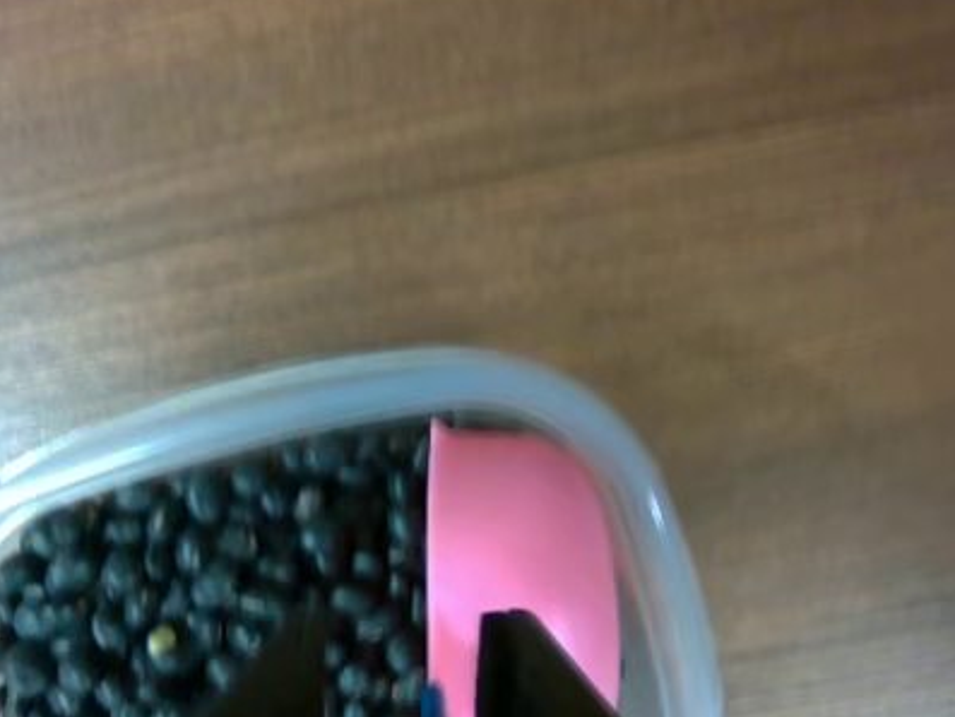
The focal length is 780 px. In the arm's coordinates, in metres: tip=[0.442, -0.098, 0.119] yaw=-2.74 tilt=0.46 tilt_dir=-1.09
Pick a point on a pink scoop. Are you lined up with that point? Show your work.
Pink scoop: pixel (520, 540)
Where the gripper would land: (424, 549)
Gap right in the image ~ 0.018 m
Gap up in the image ~ 0.001 m
Image right, in the arm's axes = (cos(yaw), sin(yaw)) = (cos(-2.74), sin(-2.74)) = (-0.920, -0.391)
Image up, in the arm's axes = (-sin(yaw), cos(yaw)) = (0.391, -0.920)
Move = gap right * image right + gap up * image up = 0.018 * (-0.920, -0.391) + 0.001 * (0.391, -0.920) = (-0.016, -0.008) m
Target = tip + move = (0.442, -0.098) + (-0.016, -0.008) = (0.426, -0.106) m
Distance to move = sqrt((-0.016)**2 + (-0.008)**2) = 0.018 m
Lined up (within 0.02 m)? 0.018 < 0.02, so yes
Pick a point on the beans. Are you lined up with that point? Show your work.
Beans: pixel (184, 602)
Where the gripper would land: (424, 549)
Gap right in the image ~ -0.051 m
Gap up in the image ~ -0.015 m
Image right, in the arm's axes = (cos(yaw), sin(yaw)) = (cos(-2.74), sin(-2.74)) = (-0.920, -0.391)
Image up, in the arm's axes = (-sin(yaw), cos(yaw)) = (0.391, -0.920)
Move = gap right * image right + gap up * image up = -0.051 * (-0.920, -0.391) + (-0.015) * (0.391, -0.920) = (0.041, 0.034) m
Target = tip + move = (0.442, -0.098) + (0.041, 0.034) = (0.483, -0.064) m
Distance to move = sqrt(0.041**2 + 0.034**2) = 0.053 m
Lined up (within 0.02 m)? 0.053 >= 0.02, so no
